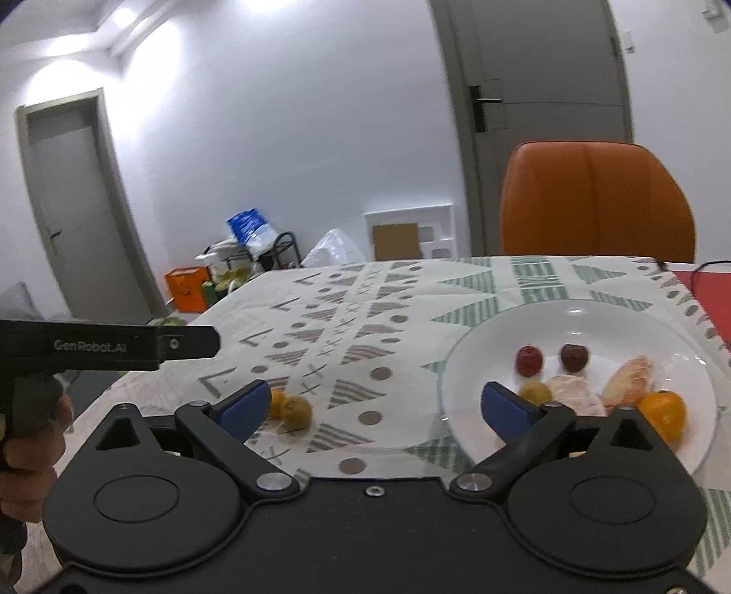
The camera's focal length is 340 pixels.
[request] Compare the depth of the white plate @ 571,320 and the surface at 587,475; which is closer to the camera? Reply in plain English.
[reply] It's the surface at 587,475.
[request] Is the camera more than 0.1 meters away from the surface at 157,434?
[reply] No
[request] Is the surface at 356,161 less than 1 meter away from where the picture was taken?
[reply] No
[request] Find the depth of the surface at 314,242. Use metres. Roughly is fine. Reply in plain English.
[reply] 1.9 meters or so.
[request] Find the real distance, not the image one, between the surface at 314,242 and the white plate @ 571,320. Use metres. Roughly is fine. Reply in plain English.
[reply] Approximately 1.8 meters.
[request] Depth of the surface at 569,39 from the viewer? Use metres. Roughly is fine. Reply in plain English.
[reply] Somewhere near 1.0 meters.
